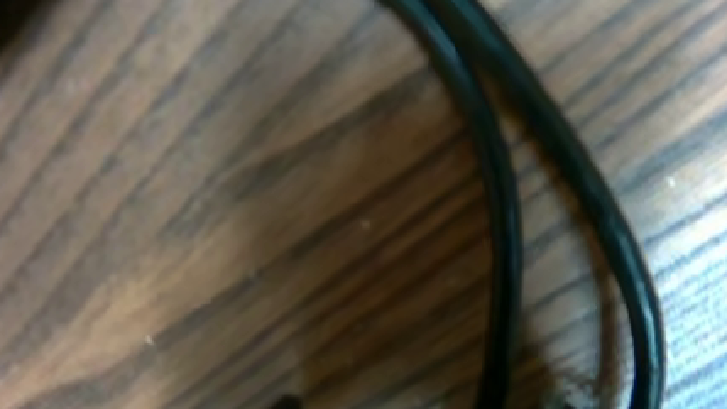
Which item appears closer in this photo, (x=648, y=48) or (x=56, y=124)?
(x=648, y=48)

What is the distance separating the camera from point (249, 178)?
0.090m

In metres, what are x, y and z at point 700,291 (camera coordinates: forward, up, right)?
(0.080, -0.014, 0.053)

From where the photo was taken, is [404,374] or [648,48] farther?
[404,374]

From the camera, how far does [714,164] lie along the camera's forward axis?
0.076 m

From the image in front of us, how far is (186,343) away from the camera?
101 mm

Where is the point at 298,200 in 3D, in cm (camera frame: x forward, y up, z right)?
(9.0, 0.1, -1.0)

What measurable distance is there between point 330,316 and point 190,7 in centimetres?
5.2

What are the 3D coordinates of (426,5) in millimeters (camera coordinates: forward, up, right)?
(78, 28, 9)

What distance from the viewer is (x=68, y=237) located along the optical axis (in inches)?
3.91

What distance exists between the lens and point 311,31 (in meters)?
0.082

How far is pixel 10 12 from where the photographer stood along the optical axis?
0.298 feet

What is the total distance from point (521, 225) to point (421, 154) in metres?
0.019

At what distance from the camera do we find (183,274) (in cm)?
9.7

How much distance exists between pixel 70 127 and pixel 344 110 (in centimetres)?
4.5

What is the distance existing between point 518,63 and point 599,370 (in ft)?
0.170

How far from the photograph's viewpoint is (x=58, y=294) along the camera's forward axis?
103mm

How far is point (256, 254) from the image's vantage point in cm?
9.3
